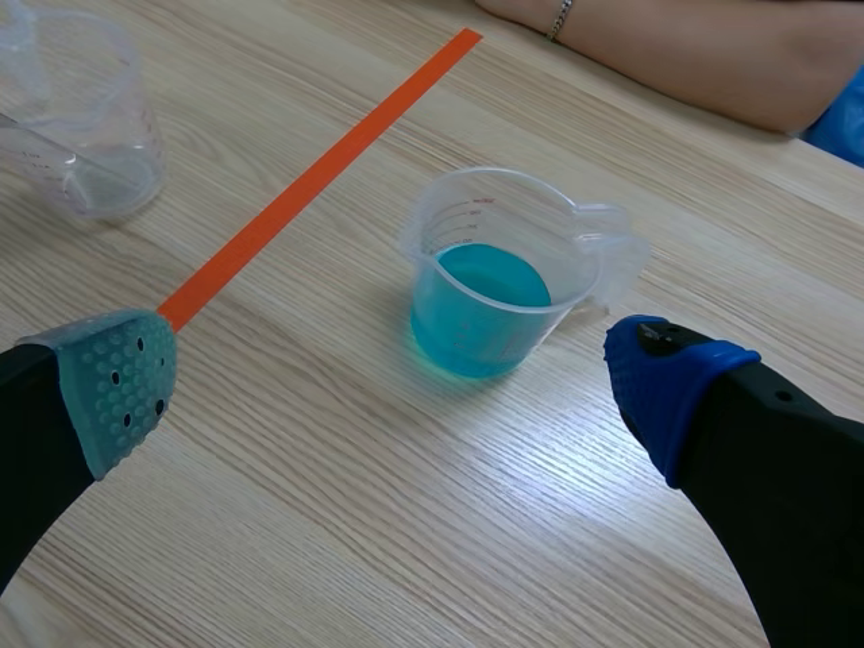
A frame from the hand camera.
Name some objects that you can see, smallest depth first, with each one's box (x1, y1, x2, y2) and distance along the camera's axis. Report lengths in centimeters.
1. clear plastic measuring cup: [0, 0, 165, 219]; 26.3 cm
2. orange tape strip: [158, 30, 482, 331]; 31.5 cm
3. clear plastic measuring cup: [401, 169, 649, 377]; 31.7 cm

